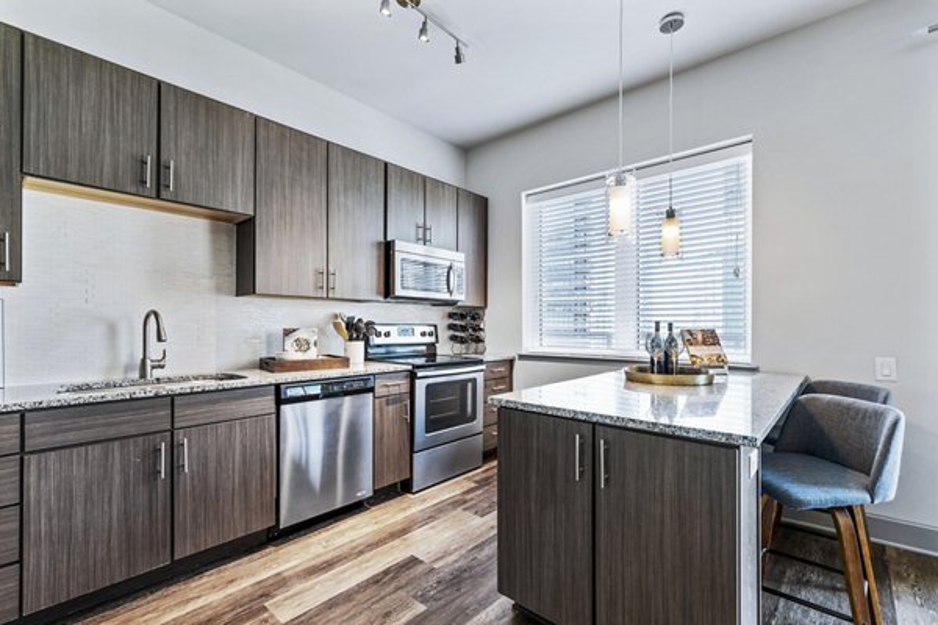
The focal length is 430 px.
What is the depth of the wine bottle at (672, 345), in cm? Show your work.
Edge pixels: (671, 322), (671, 374)
Physical size ≈ 27.2 cm
Apparent size = 374 - 322 = 52 px
Distance from the camera = focal length · physical size / apparent size = 430 · 27.2 / 52 = 224.9 cm
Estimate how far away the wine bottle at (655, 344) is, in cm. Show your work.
Edge pixels: (655, 321), (657, 374)
Physical size ≈ 27.8 cm
Apparent size = √((657 - 655)² + (374 - 321)²) = 53 px
Distance from the camera = focal length · physical size / apparent size = 430 · 27.8 / 53 = 225.5 cm
